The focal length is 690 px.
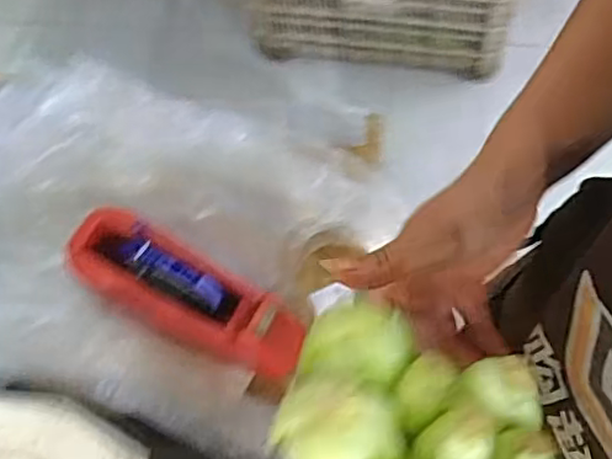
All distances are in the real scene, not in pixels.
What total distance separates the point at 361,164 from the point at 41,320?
335 mm

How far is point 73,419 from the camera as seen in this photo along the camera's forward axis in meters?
0.490

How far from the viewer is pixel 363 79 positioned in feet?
5.719

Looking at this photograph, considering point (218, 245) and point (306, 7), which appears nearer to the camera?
point (218, 245)

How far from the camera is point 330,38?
1599 mm

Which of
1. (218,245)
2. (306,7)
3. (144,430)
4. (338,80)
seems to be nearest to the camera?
(144,430)

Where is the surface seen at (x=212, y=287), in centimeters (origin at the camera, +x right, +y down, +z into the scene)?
(-7.4, 4.7, 58.3)

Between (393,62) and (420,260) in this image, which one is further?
(393,62)

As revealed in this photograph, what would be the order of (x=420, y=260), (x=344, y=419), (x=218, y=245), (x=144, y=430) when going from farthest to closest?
(x=218, y=245) > (x=144, y=430) > (x=420, y=260) > (x=344, y=419)

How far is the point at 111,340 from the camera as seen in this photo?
25.84 inches

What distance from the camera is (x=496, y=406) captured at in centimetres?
25.0

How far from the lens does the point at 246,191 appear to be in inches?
27.75

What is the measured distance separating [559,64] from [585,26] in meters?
0.030

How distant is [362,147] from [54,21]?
4.620 ft

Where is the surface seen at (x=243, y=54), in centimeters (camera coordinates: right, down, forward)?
(-14.3, -42.5, 168.6)

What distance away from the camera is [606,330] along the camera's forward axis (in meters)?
0.330

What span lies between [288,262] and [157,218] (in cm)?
14.1

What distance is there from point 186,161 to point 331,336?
490 millimetres

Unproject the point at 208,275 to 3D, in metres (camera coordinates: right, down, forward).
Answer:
(-0.078, 0.037, 0.594)

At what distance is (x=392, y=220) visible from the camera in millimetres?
684

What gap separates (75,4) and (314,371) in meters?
1.831

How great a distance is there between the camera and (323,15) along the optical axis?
153.3 cm

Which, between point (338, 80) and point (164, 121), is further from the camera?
point (338, 80)
